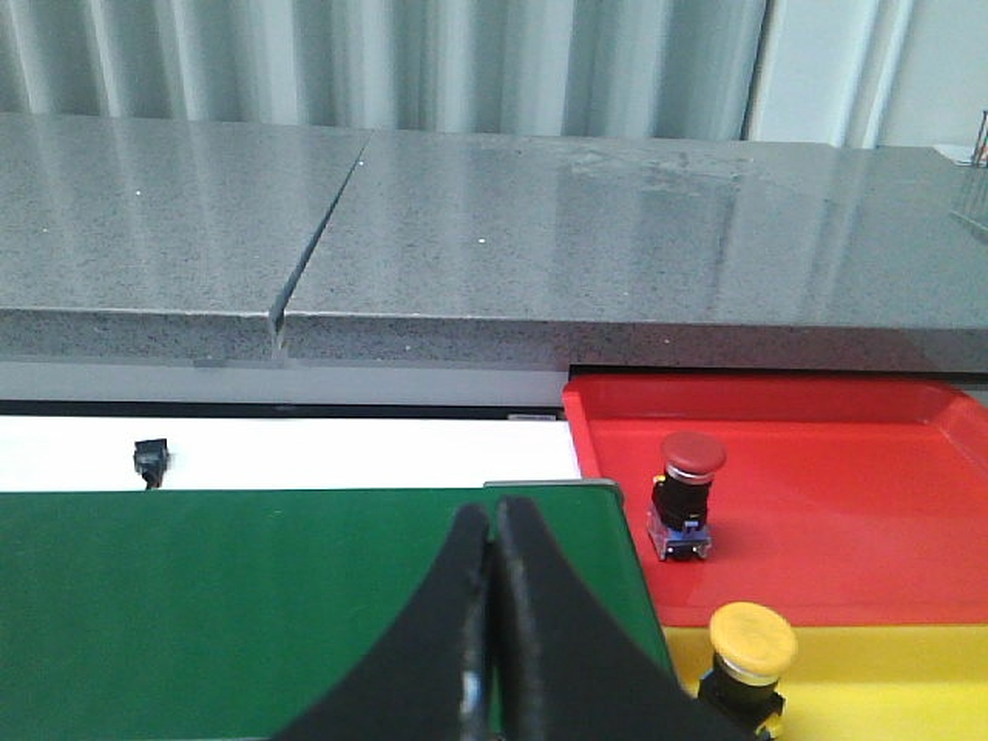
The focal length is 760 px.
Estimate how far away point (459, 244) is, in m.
0.70
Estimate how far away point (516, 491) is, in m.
0.42
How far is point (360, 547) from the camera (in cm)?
38.4
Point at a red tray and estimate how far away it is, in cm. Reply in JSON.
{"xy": [849, 494], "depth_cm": 54.5}
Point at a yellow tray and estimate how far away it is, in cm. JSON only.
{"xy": [911, 680], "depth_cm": 40.5}
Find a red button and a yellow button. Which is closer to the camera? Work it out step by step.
Red button: pixel (698, 454), depth ≈ 45.3 cm
Yellow button: pixel (752, 636), depth ≈ 33.5 cm
Compare the depths: 33.5 < 45.3
Closer to the camera: yellow button
